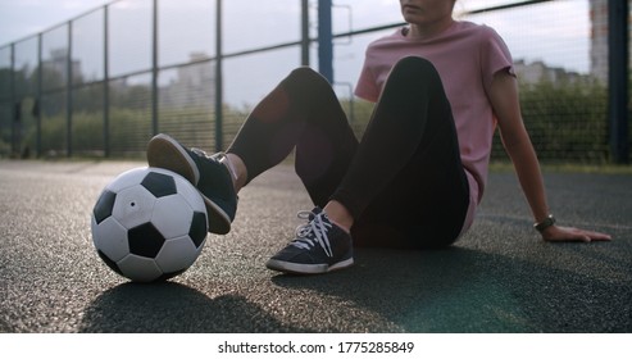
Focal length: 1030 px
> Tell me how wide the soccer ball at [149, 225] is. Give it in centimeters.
around 22.1 centimeters
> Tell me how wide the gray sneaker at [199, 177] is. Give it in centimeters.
around 8.6 centimeters
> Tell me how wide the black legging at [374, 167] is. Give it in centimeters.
around 42.9 centimeters
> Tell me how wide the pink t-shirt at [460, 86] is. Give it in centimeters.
around 40.2 centimeters
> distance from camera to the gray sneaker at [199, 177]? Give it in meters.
around 2.086 meters
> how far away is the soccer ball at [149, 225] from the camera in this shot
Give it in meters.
around 1.982 meters
